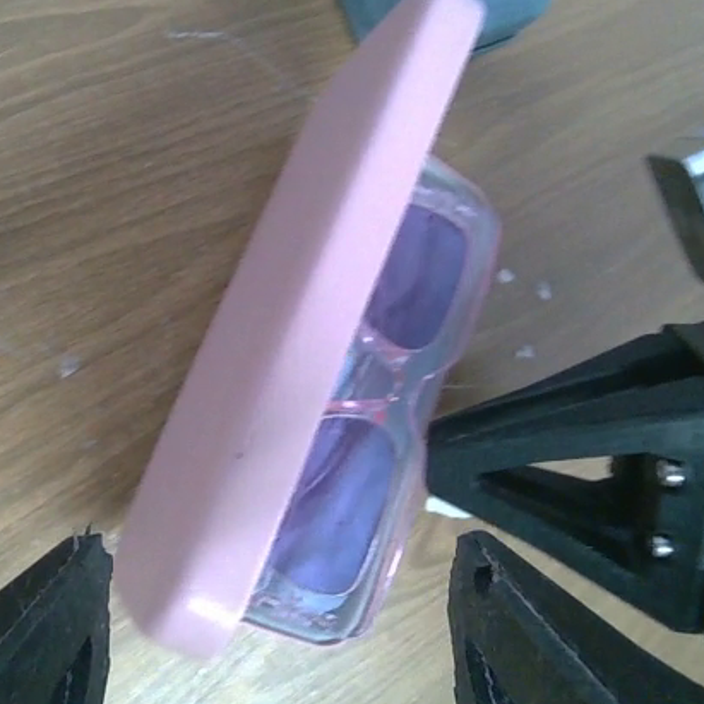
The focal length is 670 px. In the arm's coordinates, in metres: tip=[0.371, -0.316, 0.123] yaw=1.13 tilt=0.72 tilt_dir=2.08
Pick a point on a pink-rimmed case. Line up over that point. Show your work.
Pink-rimmed case: pixel (274, 504)
Where the gripper would land: (216, 547)
Error right in the picture ≈ 0.010 m
Error up in the picture ≈ 0.007 m
Picture right, in the arm's axes = (cos(yaw), sin(yaw)) = (cos(1.13), sin(1.13)) = (0.427, 0.904)
Picture up, in the arm's axes = (-sin(yaw), cos(yaw)) = (-0.904, 0.427)
Move = error right × picture right + error up × picture up = 0.010 × (0.427, 0.904) + 0.007 × (-0.904, 0.427) = (-0.002, 0.012) m
Goal = tip + move = (0.371, -0.316) + (-0.002, 0.012) = (0.369, -0.304) m
Length of the move = √((-0.002)² + 0.012²) = 0.012 m
Already lined up (within 0.02 m)? 0.012 < 0.02, so yes
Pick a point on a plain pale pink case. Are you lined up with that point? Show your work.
Plain pale pink case: pixel (218, 483)
Where the gripper would land: (216, 547)
Error right in the picture ≈ 0.000 m
Error up in the picture ≈ 0.011 m
Picture right, in the arm's axes = (cos(yaw), sin(yaw)) = (cos(1.13), sin(1.13)) = (0.427, 0.904)
Picture up, in the arm's axes = (-sin(yaw), cos(yaw)) = (-0.904, 0.427)
Move = error right × picture right + error up × picture up = 0.000 × (0.427, 0.904) + 0.011 × (-0.904, 0.427) = (-0.010, 0.005) m
Goal = tip + move = (0.371, -0.316) + (-0.010, 0.005) = (0.361, -0.311) m
Length of the move = √((-0.010)² + 0.005²) = 0.011 m
Lined up (within 0.02 m)? 0.011 < 0.02, so yes
